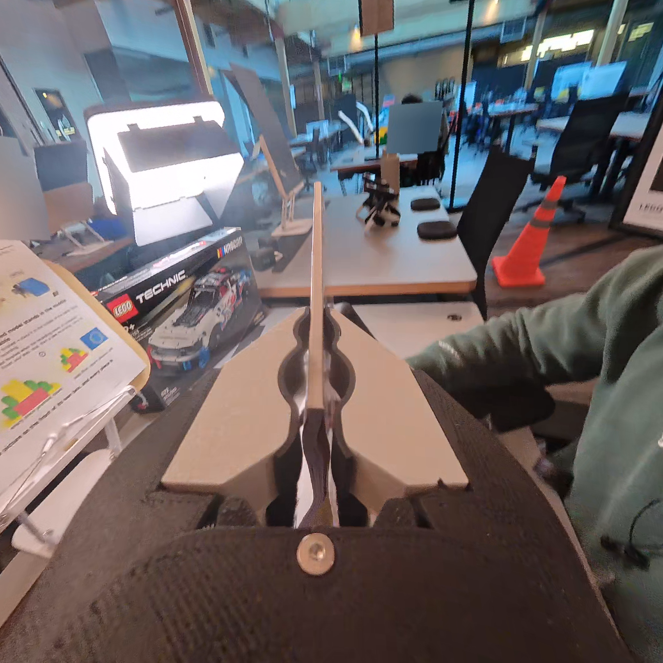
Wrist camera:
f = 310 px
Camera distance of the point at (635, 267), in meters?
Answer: 0.388 meters
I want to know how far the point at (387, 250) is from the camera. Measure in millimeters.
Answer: 1079 millimeters
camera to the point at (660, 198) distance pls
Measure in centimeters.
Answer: 71.2 centimeters
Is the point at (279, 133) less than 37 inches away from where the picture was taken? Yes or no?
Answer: no
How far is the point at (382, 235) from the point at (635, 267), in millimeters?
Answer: 903 millimeters
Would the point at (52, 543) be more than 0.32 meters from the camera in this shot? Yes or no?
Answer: yes
